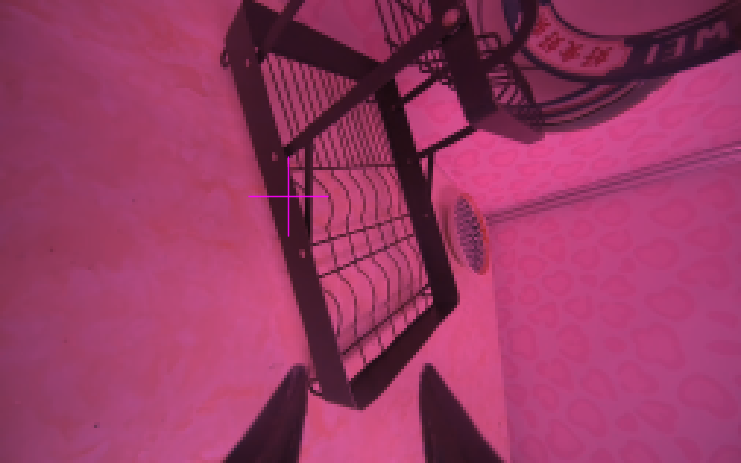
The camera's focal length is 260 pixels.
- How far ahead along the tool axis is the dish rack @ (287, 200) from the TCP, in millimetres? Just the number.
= 182
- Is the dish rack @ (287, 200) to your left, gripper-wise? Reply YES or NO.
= YES
